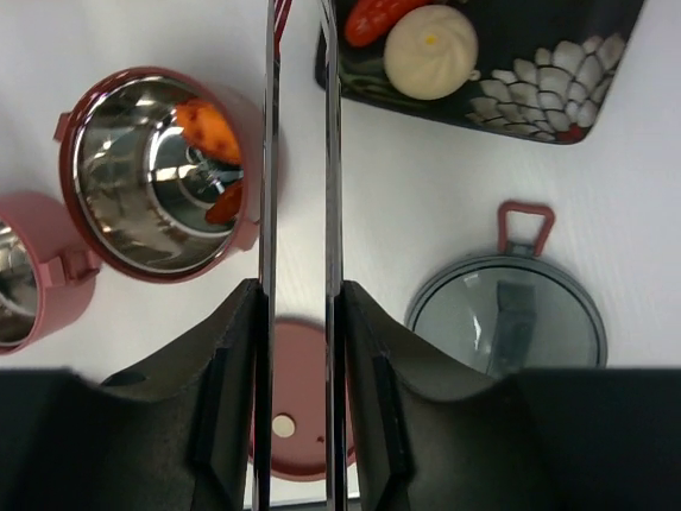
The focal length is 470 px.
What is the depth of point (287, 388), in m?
0.41
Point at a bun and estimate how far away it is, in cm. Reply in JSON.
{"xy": [429, 51], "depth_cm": 28.9}
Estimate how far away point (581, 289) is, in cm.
32.6
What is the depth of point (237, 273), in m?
0.41
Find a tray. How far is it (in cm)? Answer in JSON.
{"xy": [538, 71], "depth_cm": 30.6}
